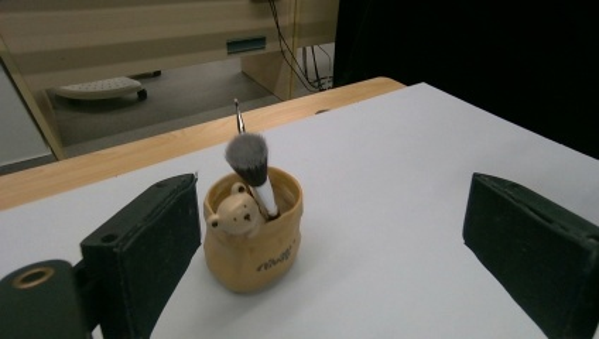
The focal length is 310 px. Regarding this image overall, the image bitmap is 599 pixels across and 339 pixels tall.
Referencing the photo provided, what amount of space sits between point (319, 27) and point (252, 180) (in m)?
1.71

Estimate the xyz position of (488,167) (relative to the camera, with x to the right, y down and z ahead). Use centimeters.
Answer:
(26.4, -0.3, 42.7)

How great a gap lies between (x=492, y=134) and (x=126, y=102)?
5.908 feet

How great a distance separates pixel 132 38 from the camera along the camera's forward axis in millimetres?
1199

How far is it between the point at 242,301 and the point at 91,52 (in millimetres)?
1285

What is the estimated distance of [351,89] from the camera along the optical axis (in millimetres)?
644

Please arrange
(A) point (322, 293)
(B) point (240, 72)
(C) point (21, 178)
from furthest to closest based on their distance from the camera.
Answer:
(B) point (240, 72)
(C) point (21, 178)
(A) point (322, 293)

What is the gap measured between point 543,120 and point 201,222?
117.1cm

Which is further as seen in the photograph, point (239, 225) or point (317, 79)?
point (317, 79)

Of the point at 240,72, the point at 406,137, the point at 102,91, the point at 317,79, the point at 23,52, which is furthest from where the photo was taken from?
the point at 240,72

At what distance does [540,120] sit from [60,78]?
5.642ft

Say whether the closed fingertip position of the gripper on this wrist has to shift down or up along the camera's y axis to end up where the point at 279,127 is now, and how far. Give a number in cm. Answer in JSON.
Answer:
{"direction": "up", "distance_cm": 7.1}

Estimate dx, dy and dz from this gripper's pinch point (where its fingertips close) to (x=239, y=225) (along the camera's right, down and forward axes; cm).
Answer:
(-4.8, 2.8, 8.4)

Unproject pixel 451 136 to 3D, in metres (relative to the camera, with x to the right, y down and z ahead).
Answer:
(0.241, -0.053, 0.487)

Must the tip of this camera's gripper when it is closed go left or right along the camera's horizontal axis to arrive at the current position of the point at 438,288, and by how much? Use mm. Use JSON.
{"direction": "right", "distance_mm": 115}

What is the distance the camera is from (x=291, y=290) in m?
0.26

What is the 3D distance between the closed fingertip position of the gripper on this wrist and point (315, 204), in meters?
0.24

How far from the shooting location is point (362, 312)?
0.829ft

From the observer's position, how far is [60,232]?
0.29 metres

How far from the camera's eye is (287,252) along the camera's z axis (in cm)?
25.3

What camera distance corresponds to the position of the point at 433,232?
1.072ft

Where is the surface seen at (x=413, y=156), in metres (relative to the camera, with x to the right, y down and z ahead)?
(0.161, -0.019, 0.436)

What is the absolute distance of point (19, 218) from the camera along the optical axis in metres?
0.30

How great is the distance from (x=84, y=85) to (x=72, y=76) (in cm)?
53.9

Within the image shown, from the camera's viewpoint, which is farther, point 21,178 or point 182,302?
point 21,178

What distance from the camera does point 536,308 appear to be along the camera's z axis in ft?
0.23

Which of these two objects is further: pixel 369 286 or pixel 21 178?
pixel 21 178
